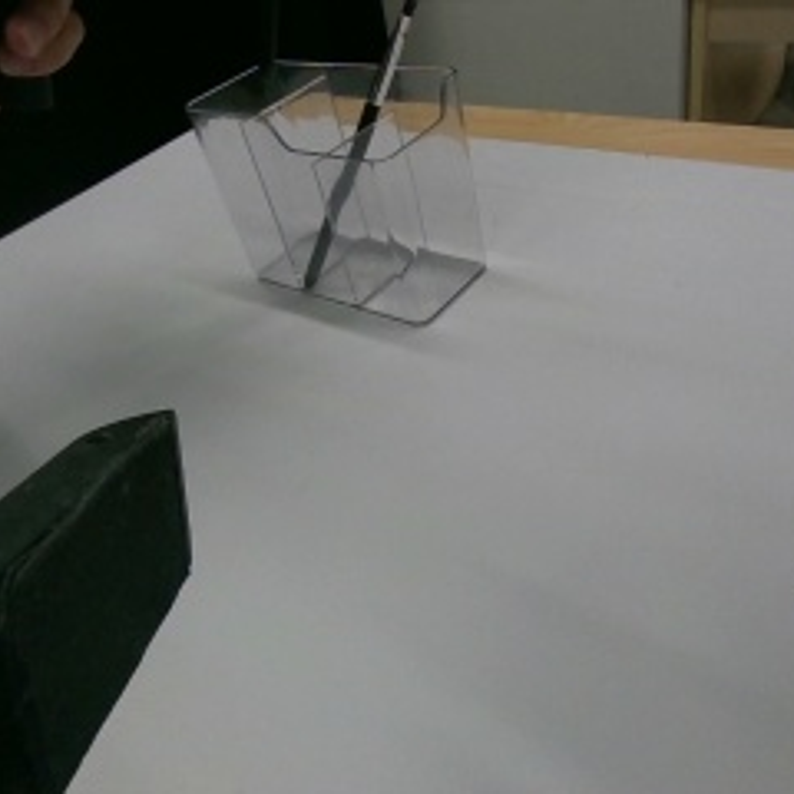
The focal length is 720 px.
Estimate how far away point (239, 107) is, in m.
0.37
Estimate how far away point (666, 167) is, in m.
0.42
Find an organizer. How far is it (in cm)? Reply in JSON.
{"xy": [372, 183], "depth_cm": 29.8}
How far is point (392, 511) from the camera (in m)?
0.27
